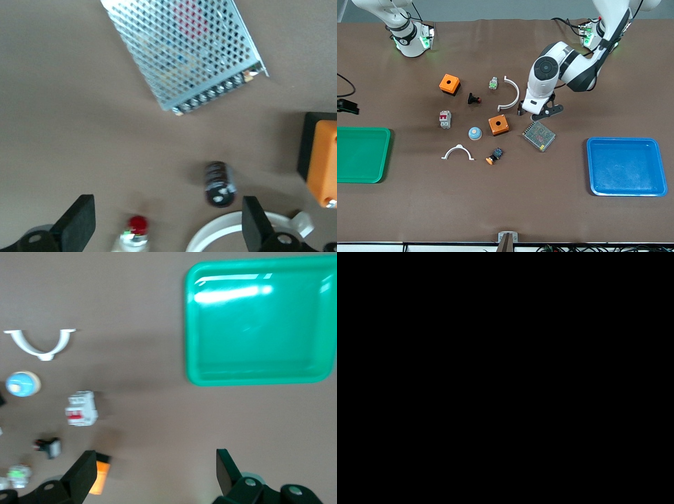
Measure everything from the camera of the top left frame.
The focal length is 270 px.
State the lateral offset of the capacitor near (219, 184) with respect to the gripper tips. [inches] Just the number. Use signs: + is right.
1.7
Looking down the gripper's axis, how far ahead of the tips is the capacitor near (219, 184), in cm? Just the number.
8.8
